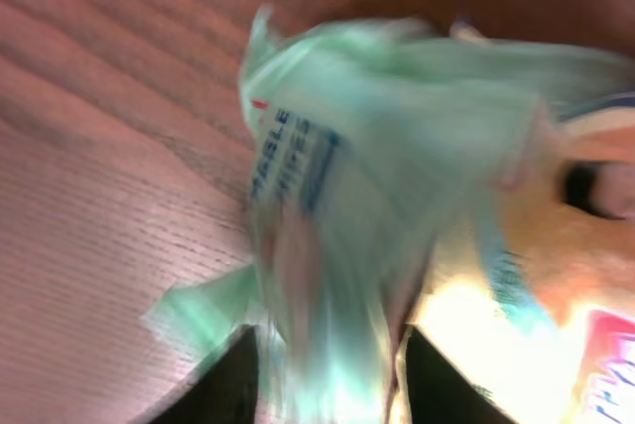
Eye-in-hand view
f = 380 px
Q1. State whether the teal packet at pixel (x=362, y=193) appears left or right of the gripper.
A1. right

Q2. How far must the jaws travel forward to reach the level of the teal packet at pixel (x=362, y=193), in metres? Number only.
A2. 0.023

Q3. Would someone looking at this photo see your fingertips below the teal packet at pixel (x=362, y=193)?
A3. yes

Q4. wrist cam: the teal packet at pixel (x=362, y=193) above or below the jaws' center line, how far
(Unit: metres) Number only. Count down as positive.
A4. -0.032

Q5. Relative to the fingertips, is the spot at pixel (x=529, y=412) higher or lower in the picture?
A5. lower

